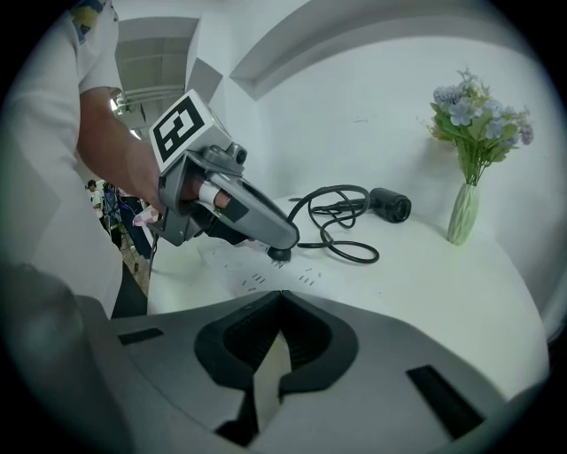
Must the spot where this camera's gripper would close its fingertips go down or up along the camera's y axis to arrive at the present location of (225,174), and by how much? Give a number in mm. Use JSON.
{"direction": "up", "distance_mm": 104}

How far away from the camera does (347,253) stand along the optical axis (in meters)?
0.213

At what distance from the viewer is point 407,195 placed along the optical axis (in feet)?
1.057

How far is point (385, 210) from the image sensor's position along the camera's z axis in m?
0.294

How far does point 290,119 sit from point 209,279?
713 mm

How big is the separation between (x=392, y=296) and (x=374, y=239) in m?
0.135

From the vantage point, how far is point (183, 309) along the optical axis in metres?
0.138

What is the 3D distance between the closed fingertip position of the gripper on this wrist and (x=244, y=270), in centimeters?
6.5

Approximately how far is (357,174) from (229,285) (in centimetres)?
50.3

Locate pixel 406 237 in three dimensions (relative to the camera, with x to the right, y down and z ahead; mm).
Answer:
(263, 25, 229)

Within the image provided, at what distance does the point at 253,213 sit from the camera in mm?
117

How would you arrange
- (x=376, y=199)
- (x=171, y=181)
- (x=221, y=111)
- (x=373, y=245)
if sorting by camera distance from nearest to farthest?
(x=171, y=181)
(x=373, y=245)
(x=376, y=199)
(x=221, y=111)

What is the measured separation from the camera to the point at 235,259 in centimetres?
17.8

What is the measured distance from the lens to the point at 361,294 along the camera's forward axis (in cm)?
14.0

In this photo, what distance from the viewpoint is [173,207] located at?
10.3 cm

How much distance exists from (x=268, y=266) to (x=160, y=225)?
14.6 centimetres

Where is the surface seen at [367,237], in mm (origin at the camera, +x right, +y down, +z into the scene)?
(173, 24, 251)

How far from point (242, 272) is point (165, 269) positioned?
20.3 cm

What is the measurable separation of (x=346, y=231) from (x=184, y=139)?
12.15 inches

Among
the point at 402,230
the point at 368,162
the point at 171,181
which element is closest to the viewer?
the point at 171,181

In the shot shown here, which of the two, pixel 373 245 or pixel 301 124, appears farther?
pixel 301 124

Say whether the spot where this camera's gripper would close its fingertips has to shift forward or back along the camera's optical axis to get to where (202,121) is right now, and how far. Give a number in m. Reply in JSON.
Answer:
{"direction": "back", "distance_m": 0.023}

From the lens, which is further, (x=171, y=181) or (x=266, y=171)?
(x=266, y=171)

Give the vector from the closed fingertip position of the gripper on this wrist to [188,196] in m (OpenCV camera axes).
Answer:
(-0.090, -0.083, 0.011)

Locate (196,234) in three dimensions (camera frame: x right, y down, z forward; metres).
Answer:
(-0.106, 0.011, 0.146)

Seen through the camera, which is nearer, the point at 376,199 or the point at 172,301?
the point at 172,301

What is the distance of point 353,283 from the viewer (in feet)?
0.517
